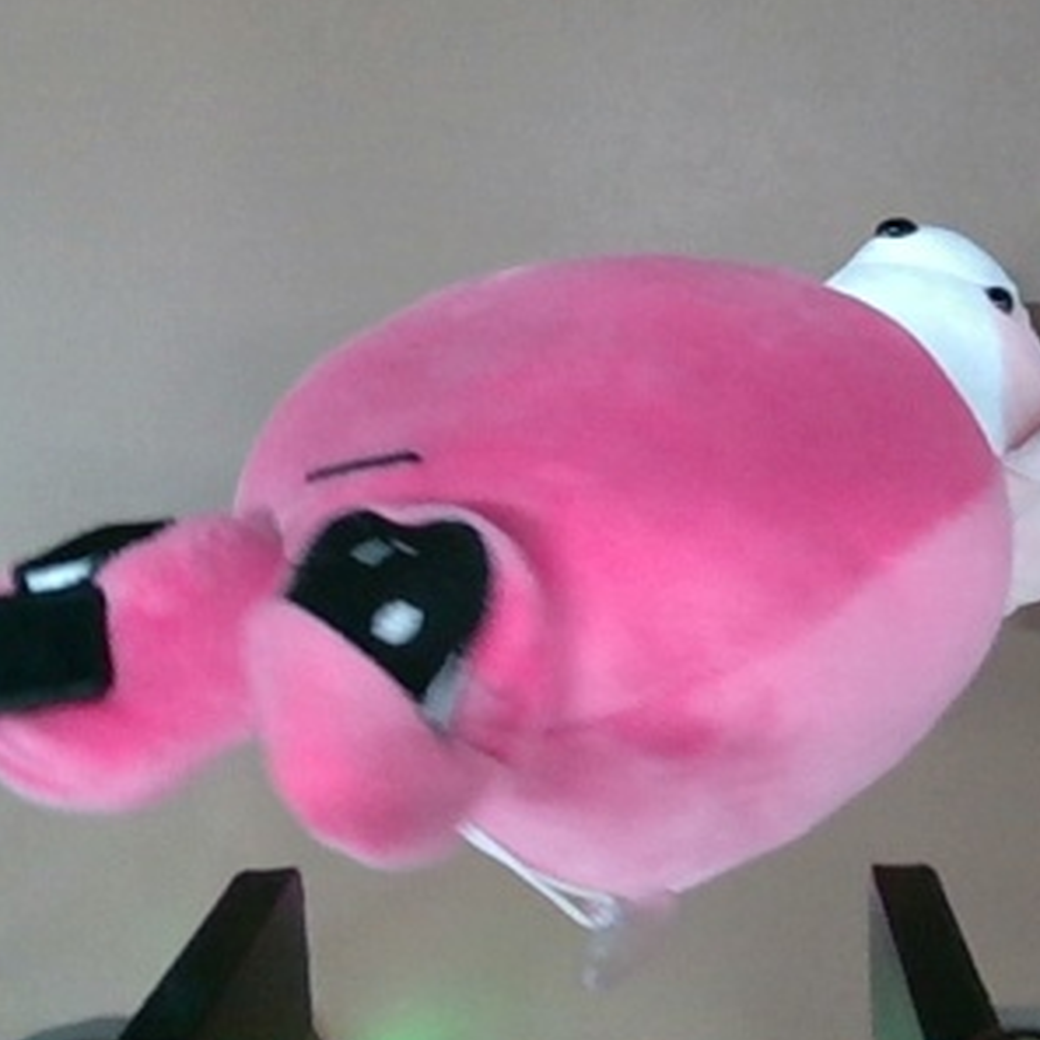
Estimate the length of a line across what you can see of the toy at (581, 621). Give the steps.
Physical size ≈ 14.0 cm
Opposite edges: (379, 324), (745, 862)
Size in the image = √((745 − 379)² + (862 − 324)²) = 651 px
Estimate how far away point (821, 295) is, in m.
0.31
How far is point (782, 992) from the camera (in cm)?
70.7
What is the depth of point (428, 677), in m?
0.23
